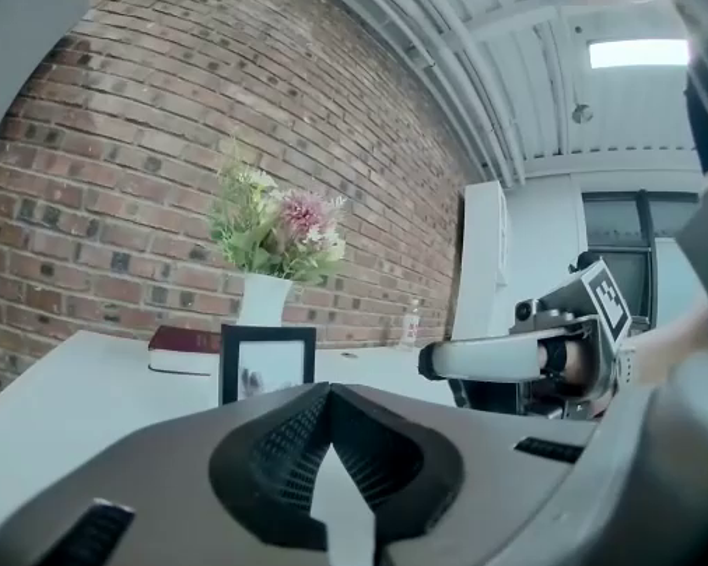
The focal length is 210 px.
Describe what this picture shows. A wide-angle view from a gripper shows a white table against a brick wall holding a vase of flowers, a dark red book, a black picture frame and a small bottle, with another gripper device at the right.
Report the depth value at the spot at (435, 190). Roughly 125.5 centimeters from the viewpoint.
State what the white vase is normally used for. Holding flowers
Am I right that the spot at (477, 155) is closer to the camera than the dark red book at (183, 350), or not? no
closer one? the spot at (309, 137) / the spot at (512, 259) The spot at (309, 137) is in front.
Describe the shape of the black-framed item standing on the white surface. It is rectangular.
